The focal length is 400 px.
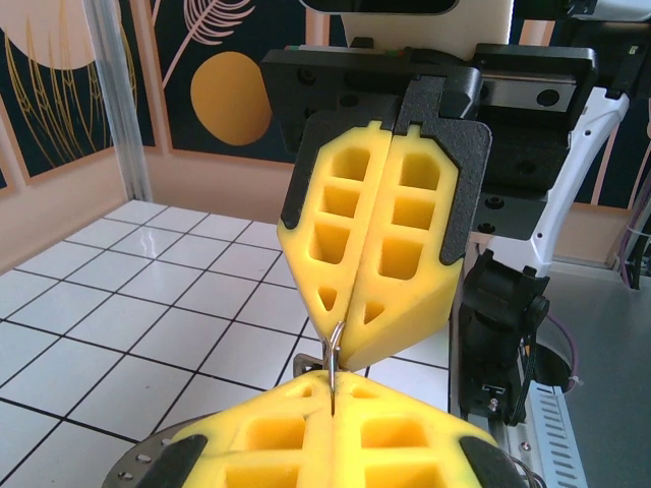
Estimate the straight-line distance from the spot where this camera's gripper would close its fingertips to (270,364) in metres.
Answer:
0.432

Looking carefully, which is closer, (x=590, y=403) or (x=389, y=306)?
(x=389, y=306)

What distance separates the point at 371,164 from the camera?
4.50 inches

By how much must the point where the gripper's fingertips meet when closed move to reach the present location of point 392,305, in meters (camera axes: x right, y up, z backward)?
(0.016, 0.019, -0.009)

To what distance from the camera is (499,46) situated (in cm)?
12.4

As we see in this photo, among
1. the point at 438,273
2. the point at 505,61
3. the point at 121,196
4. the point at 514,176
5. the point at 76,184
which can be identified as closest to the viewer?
the point at 438,273

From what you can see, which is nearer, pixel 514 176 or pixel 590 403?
pixel 514 176

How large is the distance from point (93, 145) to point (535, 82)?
2.962ft

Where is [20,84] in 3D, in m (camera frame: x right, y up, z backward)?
(-0.503, 0.269, -0.663)

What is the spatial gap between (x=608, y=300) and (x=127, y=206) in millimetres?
933

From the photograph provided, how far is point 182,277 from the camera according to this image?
2.154ft

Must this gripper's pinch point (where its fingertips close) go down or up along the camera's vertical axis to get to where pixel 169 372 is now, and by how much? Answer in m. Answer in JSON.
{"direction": "down", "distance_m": 0.120}

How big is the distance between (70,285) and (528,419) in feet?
2.182

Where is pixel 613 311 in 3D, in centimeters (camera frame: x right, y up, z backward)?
(45.5, -10.2, -62.3)

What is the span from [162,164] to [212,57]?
0.907 feet

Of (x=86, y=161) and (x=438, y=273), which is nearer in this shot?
(x=438, y=273)

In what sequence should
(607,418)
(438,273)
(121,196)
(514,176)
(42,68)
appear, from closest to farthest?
(438,273) → (514,176) → (607,418) → (42,68) → (121,196)

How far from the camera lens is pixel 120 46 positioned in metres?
0.797

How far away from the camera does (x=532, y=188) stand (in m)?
0.145

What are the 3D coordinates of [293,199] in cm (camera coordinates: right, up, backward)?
(-0.9, 1.3, -11.7)

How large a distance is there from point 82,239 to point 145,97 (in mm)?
328

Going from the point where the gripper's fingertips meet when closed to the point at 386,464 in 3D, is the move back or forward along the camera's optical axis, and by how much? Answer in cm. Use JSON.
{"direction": "back", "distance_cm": 3.5}

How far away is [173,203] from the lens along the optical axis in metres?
0.955

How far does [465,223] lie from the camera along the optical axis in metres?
0.104

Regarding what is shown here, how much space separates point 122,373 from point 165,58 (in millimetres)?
617

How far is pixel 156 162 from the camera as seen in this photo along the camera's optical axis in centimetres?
91.7

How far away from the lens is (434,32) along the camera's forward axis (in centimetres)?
12.9
